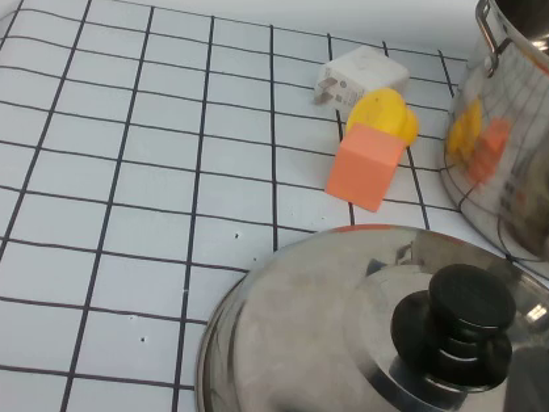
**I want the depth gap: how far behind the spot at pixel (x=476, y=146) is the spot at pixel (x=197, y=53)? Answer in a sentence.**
Seen from the camera, the spot at pixel (x=197, y=53) lies further off than the spot at pixel (x=476, y=146) by about 12.6 centimeters.

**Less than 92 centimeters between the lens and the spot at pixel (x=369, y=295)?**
yes

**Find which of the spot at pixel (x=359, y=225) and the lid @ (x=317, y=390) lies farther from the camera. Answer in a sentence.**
Of the spot at pixel (x=359, y=225) and the lid @ (x=317, y=390), the one sitting further away is the spot at pixel (x=359, y=225).

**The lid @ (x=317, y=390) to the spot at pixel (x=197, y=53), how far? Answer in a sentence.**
The 3D distance between the lid @ (x=317, y=390) and the spot at pixel (x=197, y=53) comes to 35.6 centimeters.

